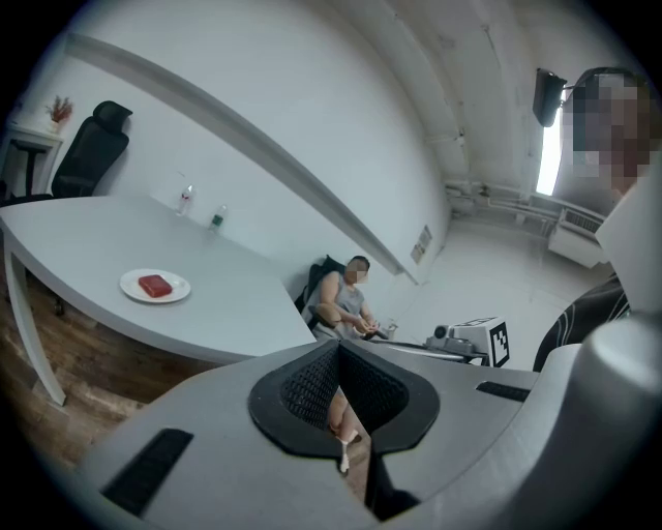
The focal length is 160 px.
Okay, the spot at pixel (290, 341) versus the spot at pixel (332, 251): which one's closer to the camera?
the spot at pixel (290, 341)
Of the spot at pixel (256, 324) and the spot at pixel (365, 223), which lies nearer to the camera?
the spot at pixel (256, 324)
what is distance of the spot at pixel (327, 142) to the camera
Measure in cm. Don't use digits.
ninety-nine centimetres
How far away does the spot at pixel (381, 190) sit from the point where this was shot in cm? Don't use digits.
one hundred forty-two centimetres
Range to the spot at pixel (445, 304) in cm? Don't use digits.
two hundred twenty-two centimetres
